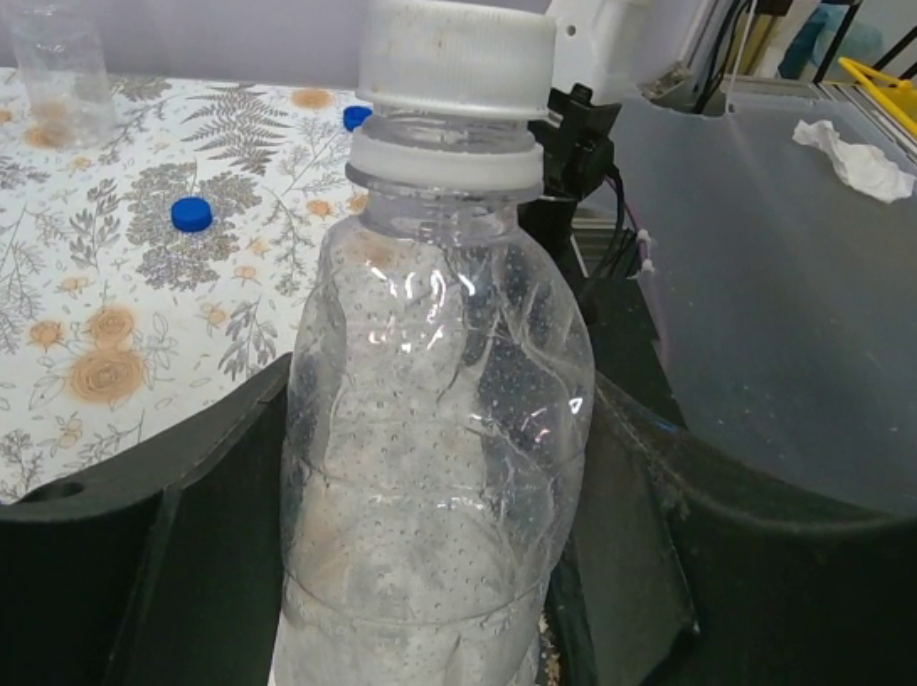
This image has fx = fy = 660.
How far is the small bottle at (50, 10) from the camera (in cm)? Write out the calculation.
True size ≈ 5.7 cm
Opposite edges: (7, 24), (83, 1)
Apparent size = √((83 − 7)² + (24 − 1)²) = 79 px
Depth = focal length × true size / apparent size = 660 × 5.7 / 79 = 47.6 cm
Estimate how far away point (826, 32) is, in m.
1.913
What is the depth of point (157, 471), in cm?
8.1
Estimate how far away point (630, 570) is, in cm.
8.9
